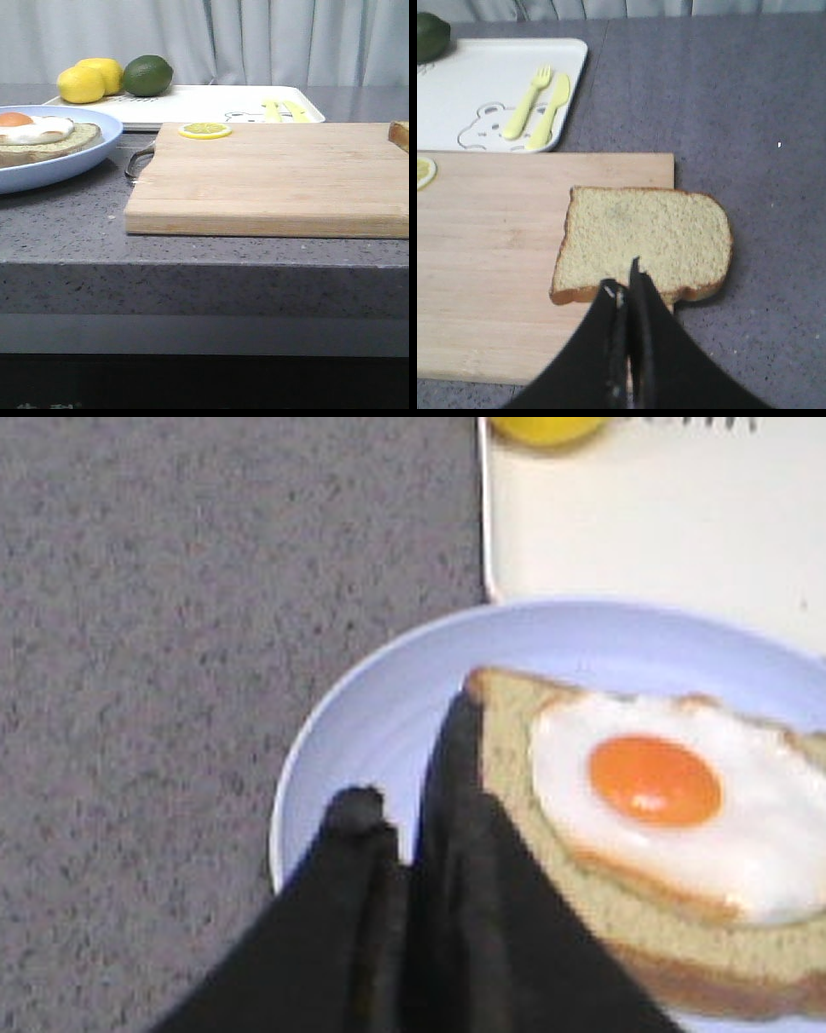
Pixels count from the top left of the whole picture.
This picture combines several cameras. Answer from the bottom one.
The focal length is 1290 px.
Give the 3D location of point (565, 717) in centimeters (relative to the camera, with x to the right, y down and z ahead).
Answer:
(4.9, -0.2, 41.4)

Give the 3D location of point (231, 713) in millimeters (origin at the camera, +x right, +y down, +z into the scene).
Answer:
(-63, -4, 447)

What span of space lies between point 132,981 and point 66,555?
19.5 cm

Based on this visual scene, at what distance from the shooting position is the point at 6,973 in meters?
0.37

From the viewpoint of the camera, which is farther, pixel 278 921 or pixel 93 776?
pixel 93 776

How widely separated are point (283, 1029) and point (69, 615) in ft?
1.37

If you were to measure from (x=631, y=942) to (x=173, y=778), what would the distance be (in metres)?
0.16

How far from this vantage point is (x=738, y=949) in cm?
36.4

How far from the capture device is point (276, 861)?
0.36 meters

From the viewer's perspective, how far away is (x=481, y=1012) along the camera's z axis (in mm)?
84

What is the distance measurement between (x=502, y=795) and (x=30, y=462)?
27.3 cm

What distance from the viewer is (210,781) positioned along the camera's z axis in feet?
1.39

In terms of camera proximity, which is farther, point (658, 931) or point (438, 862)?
point (658, 931)

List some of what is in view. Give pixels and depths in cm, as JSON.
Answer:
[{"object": "egg-topped sandwich", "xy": [705, 847], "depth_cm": 37.6}]

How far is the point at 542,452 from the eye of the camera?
579 mm

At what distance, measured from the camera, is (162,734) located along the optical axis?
438 millimetres

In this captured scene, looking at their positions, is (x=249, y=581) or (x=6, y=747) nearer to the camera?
(x=6, y=747)

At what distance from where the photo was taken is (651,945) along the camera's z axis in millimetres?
362
